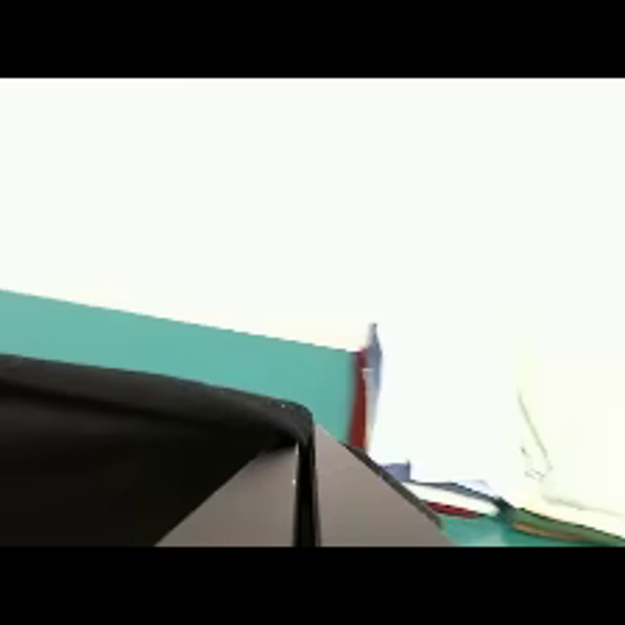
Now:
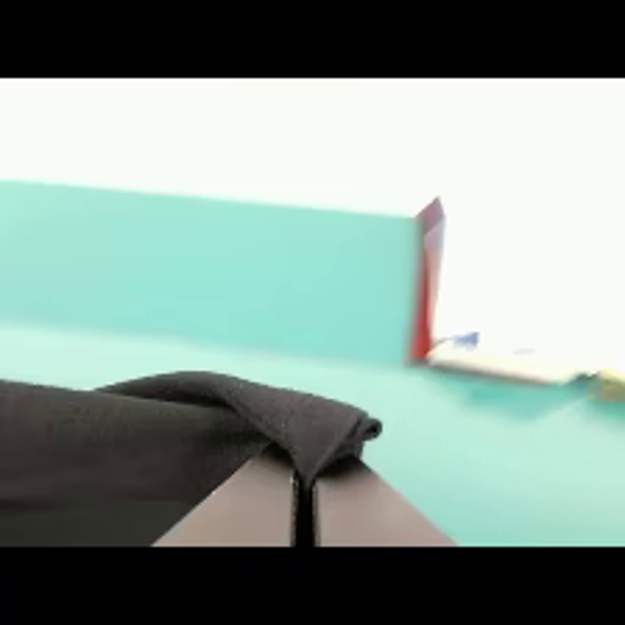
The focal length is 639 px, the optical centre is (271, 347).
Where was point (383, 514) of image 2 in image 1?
on the gripper
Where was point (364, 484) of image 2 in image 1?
on the gripper
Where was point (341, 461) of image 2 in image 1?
on the gripper
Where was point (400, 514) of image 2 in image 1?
on the gripper
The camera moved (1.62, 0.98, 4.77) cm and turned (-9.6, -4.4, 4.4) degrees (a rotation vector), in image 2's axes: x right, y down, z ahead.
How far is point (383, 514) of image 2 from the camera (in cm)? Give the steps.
Match in image 1: it moves with the camera, so can't triangulate
Depth by eye ≈ 11.2 cm
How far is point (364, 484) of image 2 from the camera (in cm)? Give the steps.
Match in image 1: it moves with the camera, so can't triangulate
Depth by eye ≈ 12.5 cm
